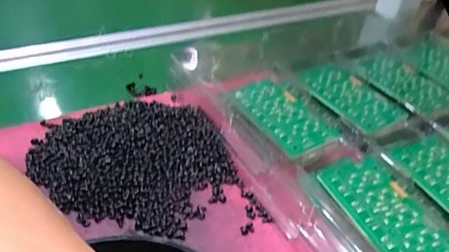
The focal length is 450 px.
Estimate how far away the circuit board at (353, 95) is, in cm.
39.7
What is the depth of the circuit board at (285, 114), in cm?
36.1
